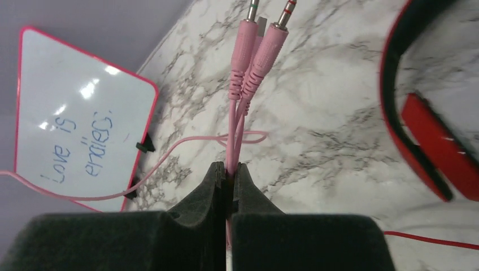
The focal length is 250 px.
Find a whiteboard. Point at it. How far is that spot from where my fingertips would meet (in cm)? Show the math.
Where the fingertips would meet: at (232, 168), depth: about 14.9 cm
Whiteboard: at (87, 101), depth: about 54.5 cm
Ahead = object depth - fingertip depth = 54.5 - 14.9 = 39.6 cm
Right of the fingertips: about -34.0 cm
Down from the fingertips: about -9.8 cm
Straight-line distance = sqrt(ahead^2 + right^2 + down^2) = sqrt(39.6^2 + (-34.0)^2 + (-9.8)^2) = 53.1 cm
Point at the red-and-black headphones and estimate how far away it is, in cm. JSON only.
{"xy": [438, 156], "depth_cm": 14.1}
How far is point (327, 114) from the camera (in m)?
0.277
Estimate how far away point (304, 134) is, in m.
0.298
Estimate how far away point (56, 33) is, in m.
0.523
